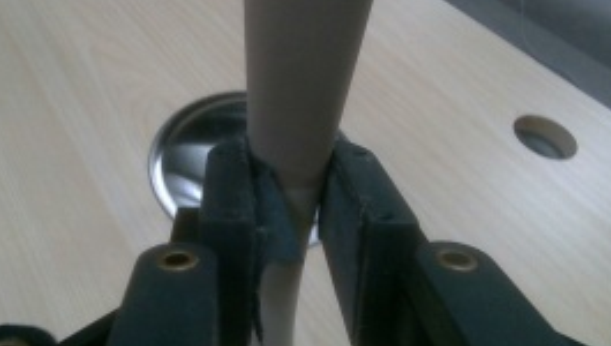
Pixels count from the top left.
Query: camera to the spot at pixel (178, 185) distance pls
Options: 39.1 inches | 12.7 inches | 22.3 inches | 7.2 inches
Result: 12.7 inches
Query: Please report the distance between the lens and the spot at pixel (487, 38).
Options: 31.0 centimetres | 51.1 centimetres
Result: 51.1 centimetres
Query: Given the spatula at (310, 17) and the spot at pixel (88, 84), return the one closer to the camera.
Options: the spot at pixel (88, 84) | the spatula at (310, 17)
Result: the spatula at (310, 17)
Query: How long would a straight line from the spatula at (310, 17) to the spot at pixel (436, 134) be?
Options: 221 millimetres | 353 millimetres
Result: 353 millimetres
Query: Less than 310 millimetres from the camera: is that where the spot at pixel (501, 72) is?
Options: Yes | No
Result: No
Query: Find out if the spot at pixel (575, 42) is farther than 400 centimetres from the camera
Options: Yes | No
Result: No
